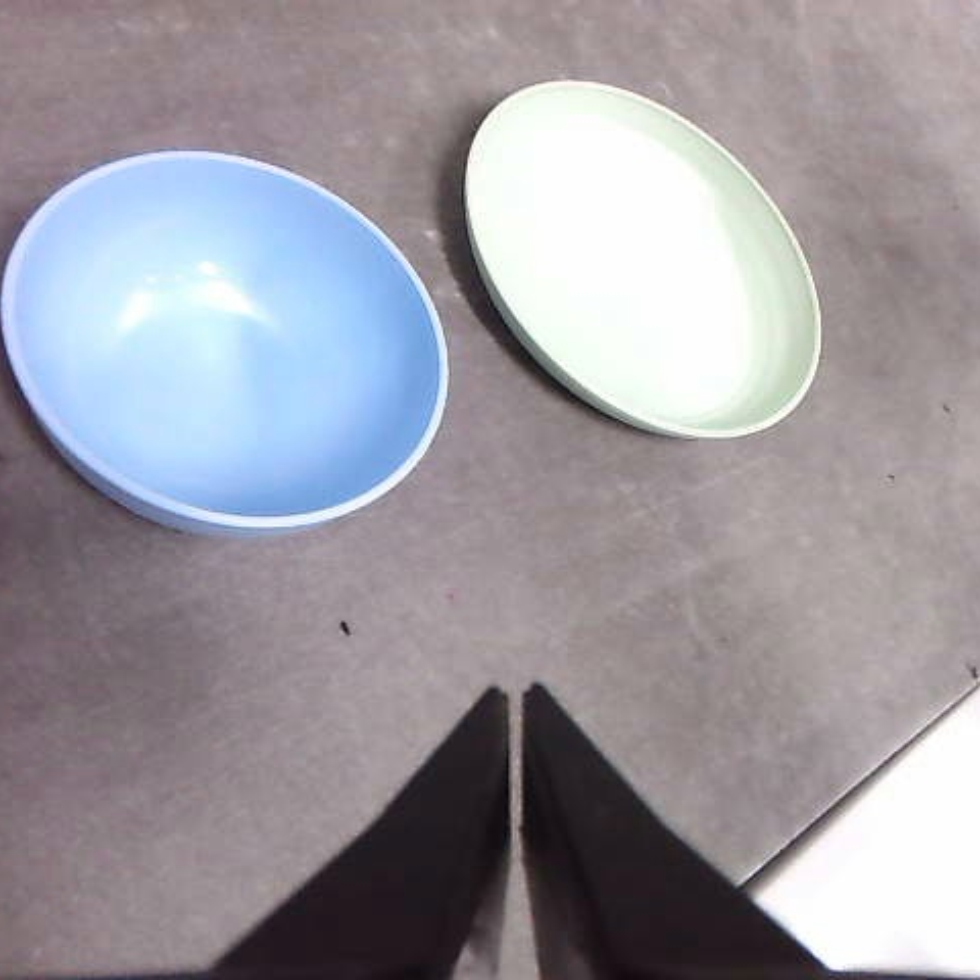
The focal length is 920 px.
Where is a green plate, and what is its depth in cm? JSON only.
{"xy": [635, 256], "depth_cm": 47.2}
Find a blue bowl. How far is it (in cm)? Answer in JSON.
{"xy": [223, 341], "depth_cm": 33.9}
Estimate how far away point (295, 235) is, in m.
0.339
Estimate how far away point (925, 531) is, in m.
0.495
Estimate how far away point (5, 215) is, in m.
0.332
